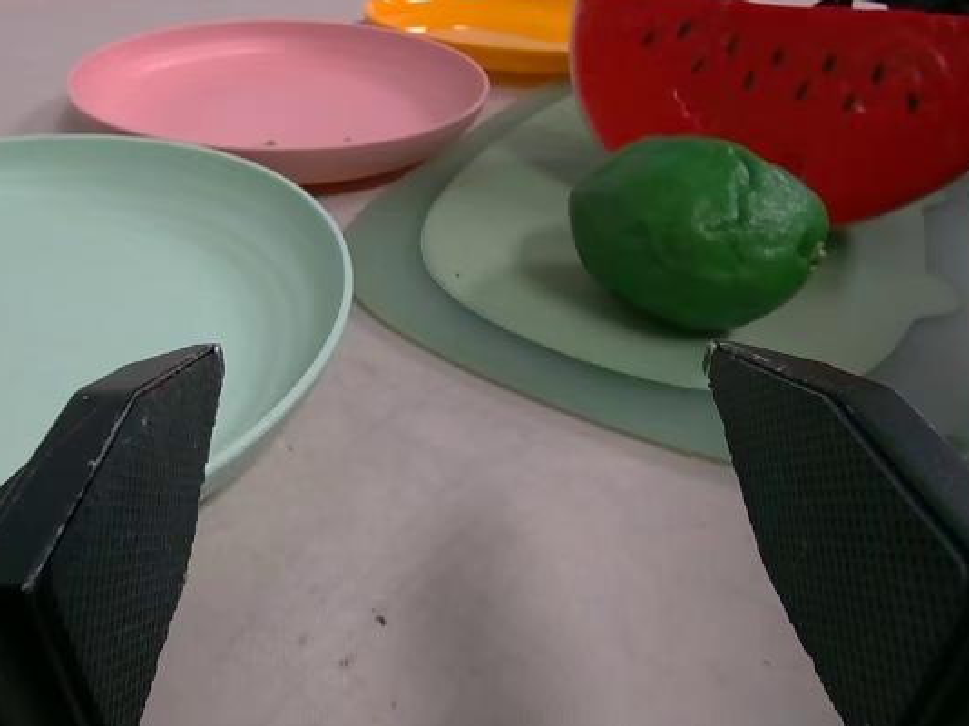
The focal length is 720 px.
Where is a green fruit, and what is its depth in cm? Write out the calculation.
Pixel: (688, 225)
Edge pixels: (593, 172), (797, 287)
Size in pixels = √((797 - 593)² + (287 - 172)²) = 234 px
Physical size ≈ 6.0 cm
Distance = focal length · physical size / size in pixels = 720 · 6.0 / 234 = 18.5 cm
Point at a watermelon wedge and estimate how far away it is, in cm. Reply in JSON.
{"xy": [855, 98], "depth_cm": 22.7}
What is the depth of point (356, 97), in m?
0.35
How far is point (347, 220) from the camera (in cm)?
25.2
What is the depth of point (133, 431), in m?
0.07
